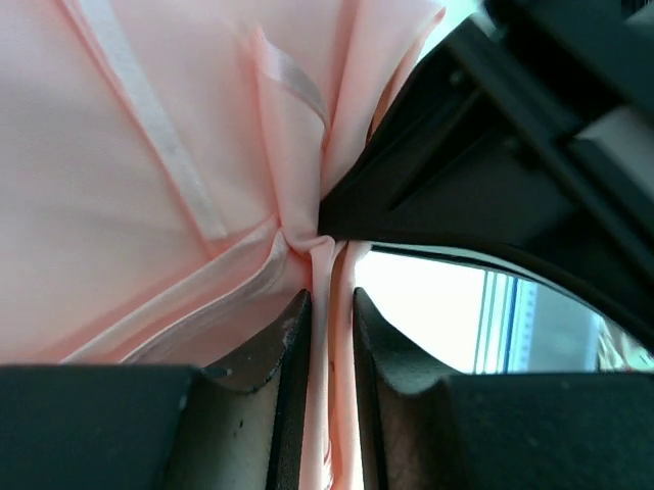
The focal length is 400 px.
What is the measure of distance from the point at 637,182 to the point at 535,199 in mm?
20

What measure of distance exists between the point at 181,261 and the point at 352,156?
2.90 inches

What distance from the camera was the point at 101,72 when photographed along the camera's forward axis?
104 millimetres

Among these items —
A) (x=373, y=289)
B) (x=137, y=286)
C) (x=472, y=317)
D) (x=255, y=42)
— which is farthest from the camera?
(x=472, y=317)

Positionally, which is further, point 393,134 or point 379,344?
point 393,134

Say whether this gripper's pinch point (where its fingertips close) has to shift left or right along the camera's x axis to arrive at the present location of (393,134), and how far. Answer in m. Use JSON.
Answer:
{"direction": "right", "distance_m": 0.022}

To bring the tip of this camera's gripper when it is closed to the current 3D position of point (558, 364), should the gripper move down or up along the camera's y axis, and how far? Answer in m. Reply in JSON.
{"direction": "down", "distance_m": 0.132}

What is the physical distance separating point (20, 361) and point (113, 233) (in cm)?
3.8

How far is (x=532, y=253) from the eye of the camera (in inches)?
3.50

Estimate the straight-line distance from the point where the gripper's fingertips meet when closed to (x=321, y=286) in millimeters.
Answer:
5

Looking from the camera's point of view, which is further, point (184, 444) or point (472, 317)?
point (472, 317)

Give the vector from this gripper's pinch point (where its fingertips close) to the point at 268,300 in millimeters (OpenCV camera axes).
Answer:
(-22, 2, 1)

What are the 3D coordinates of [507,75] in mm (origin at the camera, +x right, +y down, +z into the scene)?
(42, -41, 95)

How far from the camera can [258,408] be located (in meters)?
0.061

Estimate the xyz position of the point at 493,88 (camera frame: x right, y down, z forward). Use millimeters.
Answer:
(39, -38, 96)

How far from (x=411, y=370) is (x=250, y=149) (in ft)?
0.316

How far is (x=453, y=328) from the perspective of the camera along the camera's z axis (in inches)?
10.96

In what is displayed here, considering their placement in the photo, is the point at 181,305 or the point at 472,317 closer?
the point at 181,305

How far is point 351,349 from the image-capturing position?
0.155m

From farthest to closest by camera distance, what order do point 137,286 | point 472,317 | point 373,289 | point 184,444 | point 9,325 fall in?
point 472,317 > point 373,289 > point 137,286 > point 9,325 > point 184,444

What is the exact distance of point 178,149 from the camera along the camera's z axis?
0.121 meters

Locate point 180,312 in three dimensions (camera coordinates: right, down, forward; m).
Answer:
(-0.048, 0.021, 0.126)

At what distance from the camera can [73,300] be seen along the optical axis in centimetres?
10.3

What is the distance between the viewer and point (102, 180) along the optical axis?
10.6 centimetres

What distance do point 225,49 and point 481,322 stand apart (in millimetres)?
269

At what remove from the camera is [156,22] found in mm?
113

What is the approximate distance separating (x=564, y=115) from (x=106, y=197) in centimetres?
11.5
